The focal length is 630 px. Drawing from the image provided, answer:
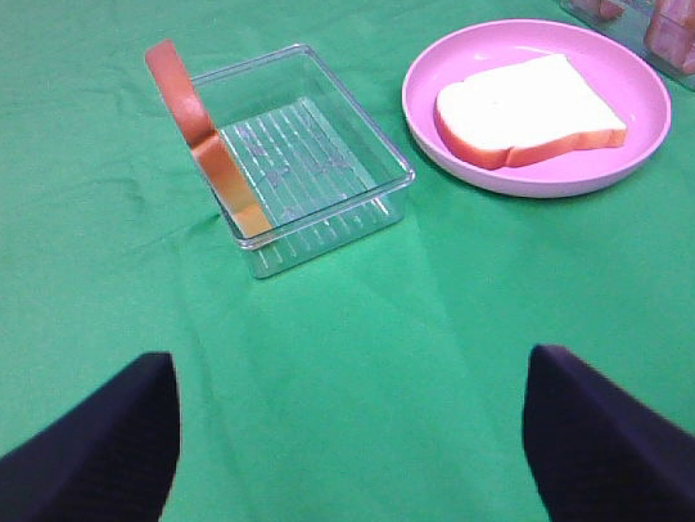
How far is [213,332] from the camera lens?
0.42 metres

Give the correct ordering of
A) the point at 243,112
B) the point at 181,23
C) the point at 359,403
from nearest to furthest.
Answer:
the point at 359,403 → the point at 243,112 → the point at 181,23

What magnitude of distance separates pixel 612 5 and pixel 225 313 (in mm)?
463

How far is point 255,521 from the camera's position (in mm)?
347

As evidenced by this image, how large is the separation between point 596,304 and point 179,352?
0.898 ft

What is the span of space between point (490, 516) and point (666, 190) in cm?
28.3

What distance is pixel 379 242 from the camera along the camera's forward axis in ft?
1.51

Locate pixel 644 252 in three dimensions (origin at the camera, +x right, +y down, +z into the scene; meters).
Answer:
(0.206, -0.006, 0.444)

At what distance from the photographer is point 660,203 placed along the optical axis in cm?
47.1

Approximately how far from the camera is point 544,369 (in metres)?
0.11

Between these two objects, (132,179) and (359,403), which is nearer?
(359,403)

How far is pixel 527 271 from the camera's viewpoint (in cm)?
43.9

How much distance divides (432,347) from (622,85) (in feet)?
0.98

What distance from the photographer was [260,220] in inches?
17.14

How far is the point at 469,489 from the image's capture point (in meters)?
0.35

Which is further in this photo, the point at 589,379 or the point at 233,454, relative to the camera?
the point at 233,454

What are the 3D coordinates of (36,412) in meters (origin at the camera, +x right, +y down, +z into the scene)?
(-0.188, 0.091, 0.394)

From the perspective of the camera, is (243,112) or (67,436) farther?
(243,112)

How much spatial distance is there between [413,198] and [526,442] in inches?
14.76

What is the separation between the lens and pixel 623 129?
485 millimetres

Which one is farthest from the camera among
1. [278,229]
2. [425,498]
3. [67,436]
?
[278,229]

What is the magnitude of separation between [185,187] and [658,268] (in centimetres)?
35.5

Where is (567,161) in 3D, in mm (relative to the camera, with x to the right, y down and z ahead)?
(172, -78, 494)
